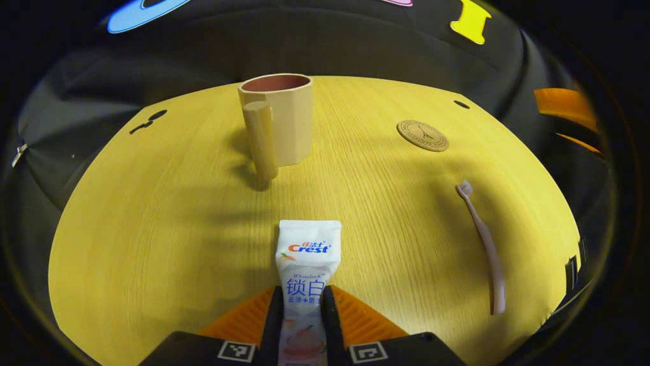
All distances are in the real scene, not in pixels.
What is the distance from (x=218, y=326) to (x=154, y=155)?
0.960ft

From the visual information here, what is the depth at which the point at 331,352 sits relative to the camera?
0.060m

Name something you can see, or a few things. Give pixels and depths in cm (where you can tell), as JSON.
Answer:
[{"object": "round coaster", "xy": [422, 135], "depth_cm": 28.9}, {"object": "toothpaste tube", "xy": [303, 289], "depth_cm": 11.7}, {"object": "toothbrush", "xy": [493, 260]}, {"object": "yellow wooden bench", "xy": [153, 225], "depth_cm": 14.9}, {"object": "cup", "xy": [279, 119], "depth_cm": 16.8}]

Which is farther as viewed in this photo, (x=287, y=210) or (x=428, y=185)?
(x=428, y=185)

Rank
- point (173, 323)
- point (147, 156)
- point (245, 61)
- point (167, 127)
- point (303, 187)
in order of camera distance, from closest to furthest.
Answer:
1. point (173, 323)
2. point (303, 187)
3. point (147, 156)
4. point (167, 127)
5. point (245, 61)

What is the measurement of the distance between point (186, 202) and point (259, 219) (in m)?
0.086

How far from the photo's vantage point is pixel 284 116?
16.8 centimetres

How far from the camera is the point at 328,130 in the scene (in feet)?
0.905

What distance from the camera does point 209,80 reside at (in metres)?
0.416

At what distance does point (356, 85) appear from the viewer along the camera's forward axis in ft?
1.414

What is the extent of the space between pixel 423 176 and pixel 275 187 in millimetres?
170

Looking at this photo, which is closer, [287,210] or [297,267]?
[297,267]

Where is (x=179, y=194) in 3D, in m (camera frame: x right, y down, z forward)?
(-0.156, 0.011, 0.181)

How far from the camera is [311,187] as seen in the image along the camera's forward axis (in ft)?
0.657

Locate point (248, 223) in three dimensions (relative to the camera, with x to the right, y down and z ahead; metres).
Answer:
(-0.066, 0.039, 0.165)

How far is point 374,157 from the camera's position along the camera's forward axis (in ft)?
0.788

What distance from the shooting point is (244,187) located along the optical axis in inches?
7.68

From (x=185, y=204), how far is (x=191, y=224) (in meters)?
0.031
